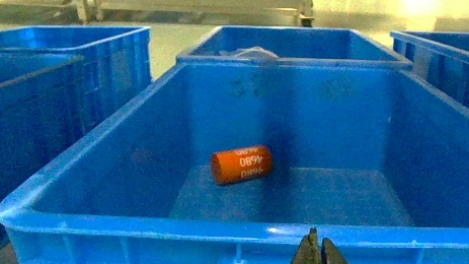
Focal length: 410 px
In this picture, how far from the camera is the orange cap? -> Roughly 56.8 cm.
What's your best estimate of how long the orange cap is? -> Roughly 8.5 cm.
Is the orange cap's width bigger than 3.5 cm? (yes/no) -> Yes.
